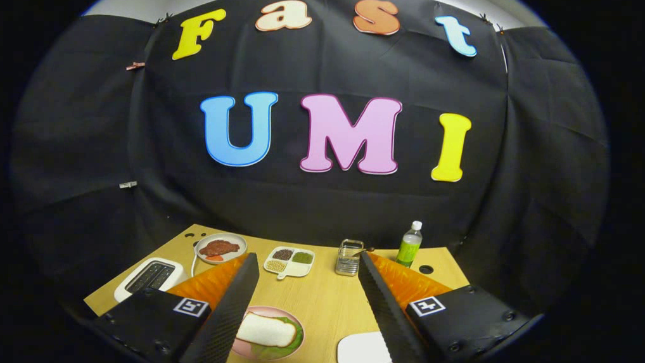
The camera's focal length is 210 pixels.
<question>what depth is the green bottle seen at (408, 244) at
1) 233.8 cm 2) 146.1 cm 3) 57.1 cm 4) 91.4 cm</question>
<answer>3)</answer>
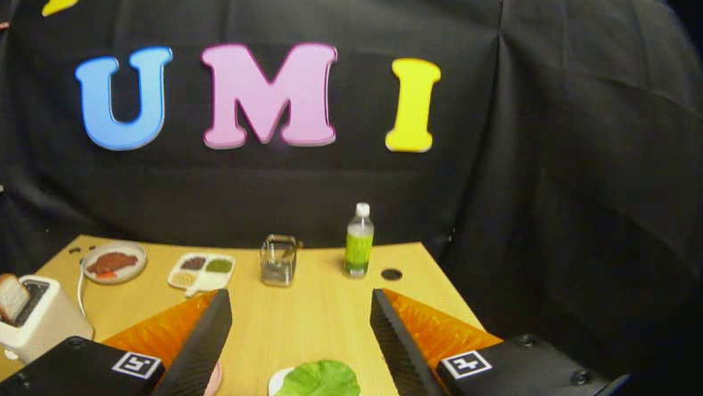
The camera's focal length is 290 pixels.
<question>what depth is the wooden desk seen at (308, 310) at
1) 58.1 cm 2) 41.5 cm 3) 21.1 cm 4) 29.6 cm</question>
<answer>1)</answer>
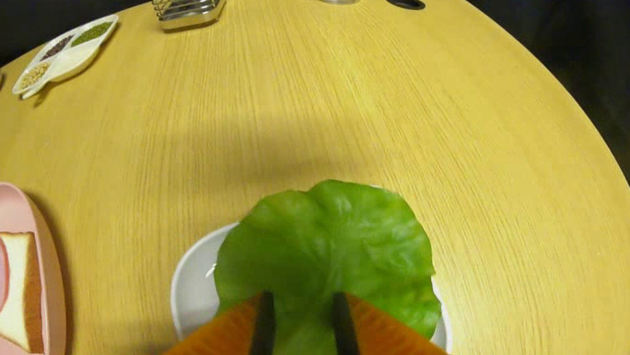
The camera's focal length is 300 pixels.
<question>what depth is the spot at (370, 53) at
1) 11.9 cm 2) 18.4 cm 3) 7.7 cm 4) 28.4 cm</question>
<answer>4)</answer>
